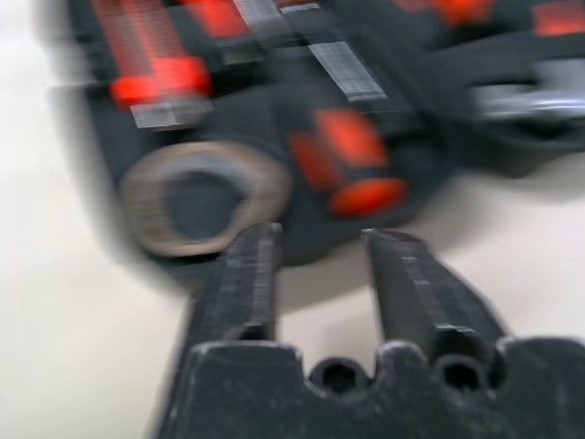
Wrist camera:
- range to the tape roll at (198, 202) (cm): 15.7
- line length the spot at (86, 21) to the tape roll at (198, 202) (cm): 12.7
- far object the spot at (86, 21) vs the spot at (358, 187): spot at (86, 21)
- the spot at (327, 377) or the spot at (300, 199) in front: spot at (327, 377)
